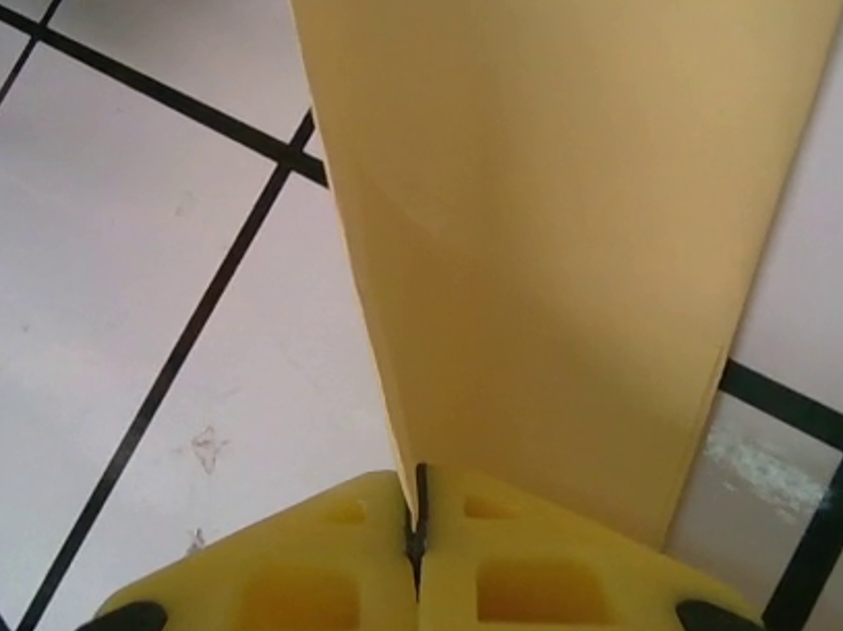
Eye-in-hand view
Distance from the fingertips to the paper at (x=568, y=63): seven centimetres.
